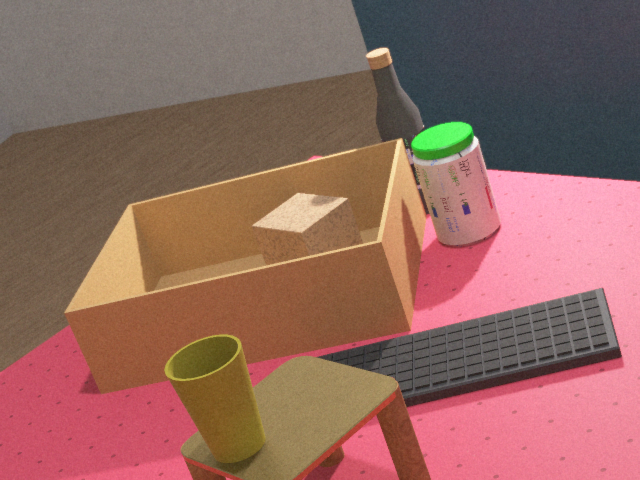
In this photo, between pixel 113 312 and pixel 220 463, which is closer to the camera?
pixel 220 463

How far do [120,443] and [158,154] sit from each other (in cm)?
399.2

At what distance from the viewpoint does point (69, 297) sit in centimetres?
440.2

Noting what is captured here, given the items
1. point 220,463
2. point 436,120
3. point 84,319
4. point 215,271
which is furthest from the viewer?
point 436,120

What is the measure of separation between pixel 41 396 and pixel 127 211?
294 millimetres

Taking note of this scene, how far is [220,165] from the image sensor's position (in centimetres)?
508.2

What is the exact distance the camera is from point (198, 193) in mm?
1818

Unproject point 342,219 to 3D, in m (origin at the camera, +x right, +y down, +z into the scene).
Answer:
(0.029, -0.026, 1.691)

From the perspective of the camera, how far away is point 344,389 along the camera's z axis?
1.230 metres

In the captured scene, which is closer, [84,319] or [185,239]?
[84,319]

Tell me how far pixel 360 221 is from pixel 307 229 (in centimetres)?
17.0

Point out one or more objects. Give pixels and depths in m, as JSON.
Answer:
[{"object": "keyboard", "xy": [493, 348], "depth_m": 1.407}, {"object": "box", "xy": [306, 228], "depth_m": 1.650}]

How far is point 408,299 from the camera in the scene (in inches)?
61.28

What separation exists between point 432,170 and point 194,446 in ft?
1.831

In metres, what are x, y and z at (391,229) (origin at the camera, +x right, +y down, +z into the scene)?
(0.084, -0.012, 1.551)

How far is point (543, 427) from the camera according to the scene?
1282mm

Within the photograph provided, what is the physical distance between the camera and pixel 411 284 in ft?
5.227

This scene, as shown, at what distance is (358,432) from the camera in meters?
1.376
